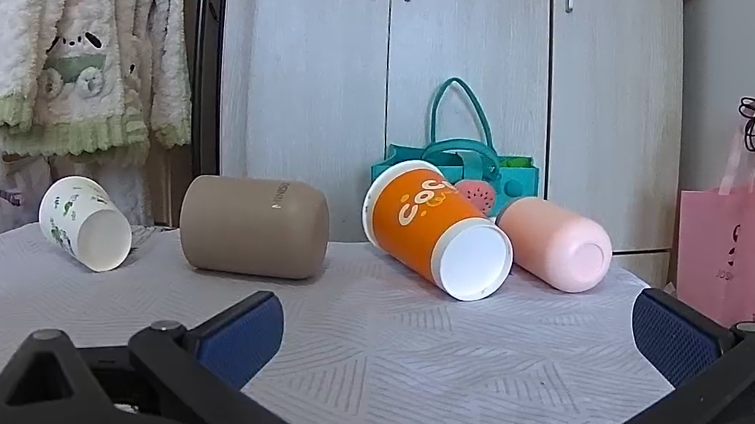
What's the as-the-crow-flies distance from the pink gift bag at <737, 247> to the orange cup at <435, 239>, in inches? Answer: 29.3 inches
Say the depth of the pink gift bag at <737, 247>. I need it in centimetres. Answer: 89.7 centimetres
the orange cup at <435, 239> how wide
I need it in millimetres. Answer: 71 millimetres
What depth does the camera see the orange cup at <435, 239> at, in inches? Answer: 15.4 inches
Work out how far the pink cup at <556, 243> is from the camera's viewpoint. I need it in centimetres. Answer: 40.5 centimetres
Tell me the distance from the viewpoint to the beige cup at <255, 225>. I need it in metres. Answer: 0.379 metres
